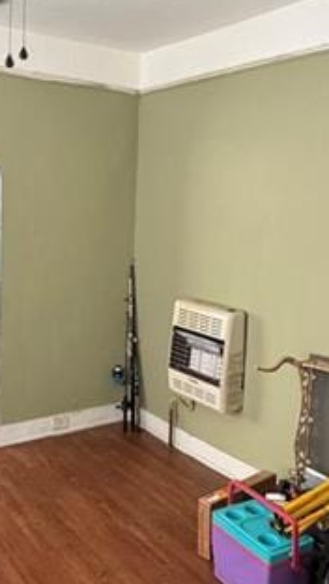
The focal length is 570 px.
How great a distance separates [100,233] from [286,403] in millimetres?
1732

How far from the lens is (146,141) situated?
405 cm

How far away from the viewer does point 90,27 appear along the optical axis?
3.30 m

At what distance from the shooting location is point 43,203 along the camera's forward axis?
375cm

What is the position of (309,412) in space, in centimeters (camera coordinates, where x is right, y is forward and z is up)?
(72, 308, -58)

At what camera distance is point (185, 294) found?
3.83 m

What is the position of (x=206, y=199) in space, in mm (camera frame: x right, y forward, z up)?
(254, 3623, 618)

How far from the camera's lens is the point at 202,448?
383cm

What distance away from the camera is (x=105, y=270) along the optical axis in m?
4.14

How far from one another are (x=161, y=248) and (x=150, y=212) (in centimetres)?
29

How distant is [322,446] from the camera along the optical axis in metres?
3.05

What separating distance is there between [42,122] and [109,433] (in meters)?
2.25

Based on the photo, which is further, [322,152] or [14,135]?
[14,135]

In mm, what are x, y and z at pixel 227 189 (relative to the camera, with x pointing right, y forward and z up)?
(368, 3475, 649)

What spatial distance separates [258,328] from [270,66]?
1472 mm

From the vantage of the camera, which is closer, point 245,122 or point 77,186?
point 245,122

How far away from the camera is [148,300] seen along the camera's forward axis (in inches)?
164

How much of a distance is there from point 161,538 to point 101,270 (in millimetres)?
1819

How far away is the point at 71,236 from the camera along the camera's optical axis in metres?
3.93

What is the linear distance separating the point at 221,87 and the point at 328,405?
1921 millimetres

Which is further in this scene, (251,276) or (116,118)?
(116,118)
